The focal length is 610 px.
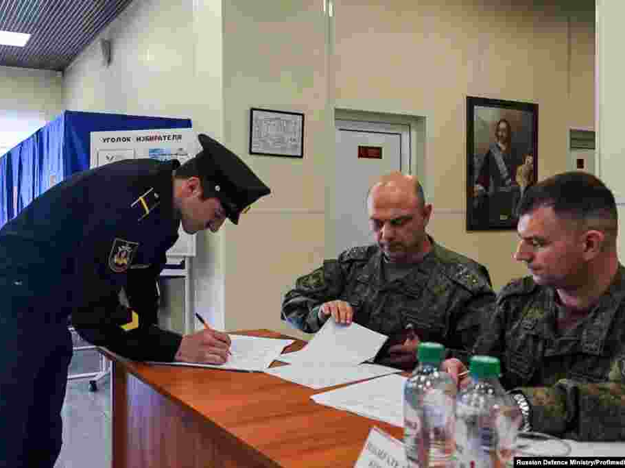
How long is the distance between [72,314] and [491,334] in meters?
1.07

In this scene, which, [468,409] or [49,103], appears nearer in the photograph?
[468,409]

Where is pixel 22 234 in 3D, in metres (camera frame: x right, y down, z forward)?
(-0.78, 0.00, 1.63)

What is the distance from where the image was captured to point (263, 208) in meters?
3.61

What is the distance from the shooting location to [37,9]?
5.41 metres

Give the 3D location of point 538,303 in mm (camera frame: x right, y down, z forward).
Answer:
(543, 166, 1472)

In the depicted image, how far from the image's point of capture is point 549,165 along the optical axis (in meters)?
4.95

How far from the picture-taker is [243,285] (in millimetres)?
3574

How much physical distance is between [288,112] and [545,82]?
2.44 meters

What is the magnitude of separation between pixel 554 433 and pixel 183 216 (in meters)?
1.10

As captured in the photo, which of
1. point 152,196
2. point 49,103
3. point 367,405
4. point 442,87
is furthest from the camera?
point 49,103

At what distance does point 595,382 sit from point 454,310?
772mm

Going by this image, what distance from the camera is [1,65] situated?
291 inches

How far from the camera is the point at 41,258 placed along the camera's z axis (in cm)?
161

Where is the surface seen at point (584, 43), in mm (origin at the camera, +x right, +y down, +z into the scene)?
(2246, -1577, 5084)

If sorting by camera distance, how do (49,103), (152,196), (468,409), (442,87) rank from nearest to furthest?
(468,409) < (152,196) < (442,87) < (49,103)

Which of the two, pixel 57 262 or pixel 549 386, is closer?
pixel 549 386

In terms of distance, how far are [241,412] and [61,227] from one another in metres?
0.74

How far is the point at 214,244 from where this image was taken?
3606 millimetres

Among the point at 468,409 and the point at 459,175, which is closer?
the point at 468,409

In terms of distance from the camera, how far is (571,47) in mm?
5051

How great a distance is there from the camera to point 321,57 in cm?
382

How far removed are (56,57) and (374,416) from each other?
7.11 m
